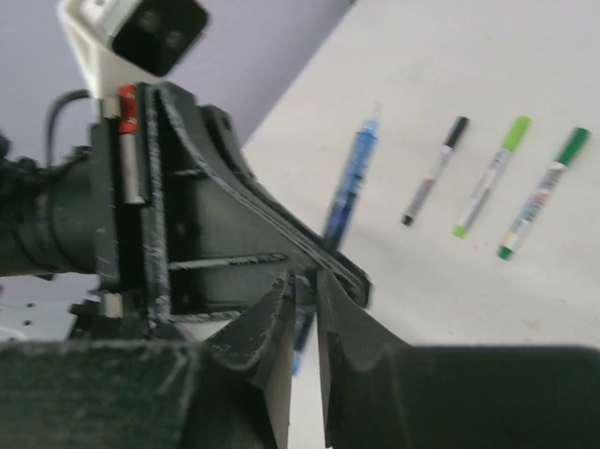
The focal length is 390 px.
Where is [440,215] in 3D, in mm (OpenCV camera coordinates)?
(141, -9, 390)

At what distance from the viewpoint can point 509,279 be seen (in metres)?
0.316

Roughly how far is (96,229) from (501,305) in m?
0.293

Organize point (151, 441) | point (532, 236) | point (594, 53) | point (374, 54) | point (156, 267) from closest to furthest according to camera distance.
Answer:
1. point (151, 441)
2. point (156, 267)
3. point (532, 236)
4. point (594, 53)
5. point (374, 54)

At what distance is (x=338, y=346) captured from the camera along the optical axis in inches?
3.05

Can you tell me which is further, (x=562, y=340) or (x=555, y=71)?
(x=555, y=71)

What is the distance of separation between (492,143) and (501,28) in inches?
7.59

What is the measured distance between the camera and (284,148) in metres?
0.633

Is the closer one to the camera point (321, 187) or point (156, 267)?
point (156, 267)

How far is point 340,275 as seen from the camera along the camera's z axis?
0.156m

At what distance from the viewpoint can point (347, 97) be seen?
0.609 meters

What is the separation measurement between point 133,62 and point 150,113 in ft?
0.127

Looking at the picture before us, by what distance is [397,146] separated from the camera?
0.480 metres

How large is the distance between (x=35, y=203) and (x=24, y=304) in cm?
26.5

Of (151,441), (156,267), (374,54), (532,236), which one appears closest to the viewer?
(151,441)

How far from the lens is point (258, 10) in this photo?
0.746 metres

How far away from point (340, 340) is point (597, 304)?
0.280 meters

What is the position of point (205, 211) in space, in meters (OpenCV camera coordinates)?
(-0.041, -0.005, 0.170)

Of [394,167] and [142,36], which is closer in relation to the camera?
[142,36]

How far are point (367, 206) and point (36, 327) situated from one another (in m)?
0.362

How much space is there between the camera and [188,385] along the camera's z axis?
0.034m

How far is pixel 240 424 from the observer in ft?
0.180

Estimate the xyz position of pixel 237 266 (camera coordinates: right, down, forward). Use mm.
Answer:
(-26, 18, 166)
